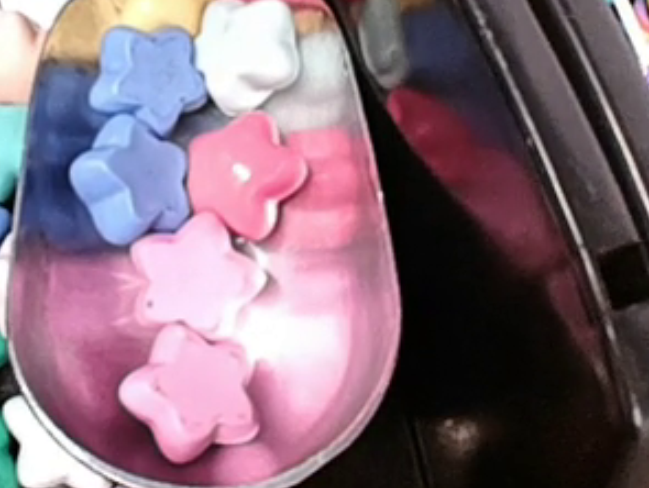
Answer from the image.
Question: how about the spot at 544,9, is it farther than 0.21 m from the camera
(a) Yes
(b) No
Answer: (b)

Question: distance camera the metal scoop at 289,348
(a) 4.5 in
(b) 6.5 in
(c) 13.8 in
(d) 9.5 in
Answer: (a)

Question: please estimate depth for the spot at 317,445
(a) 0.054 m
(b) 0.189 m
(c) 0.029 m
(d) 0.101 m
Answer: (d)

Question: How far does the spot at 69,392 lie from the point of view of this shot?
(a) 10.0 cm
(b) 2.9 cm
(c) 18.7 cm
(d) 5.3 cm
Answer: (a)

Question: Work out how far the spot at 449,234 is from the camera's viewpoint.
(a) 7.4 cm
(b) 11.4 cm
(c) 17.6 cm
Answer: (b)

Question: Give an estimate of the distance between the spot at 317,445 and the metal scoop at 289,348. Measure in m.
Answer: 0.018 m

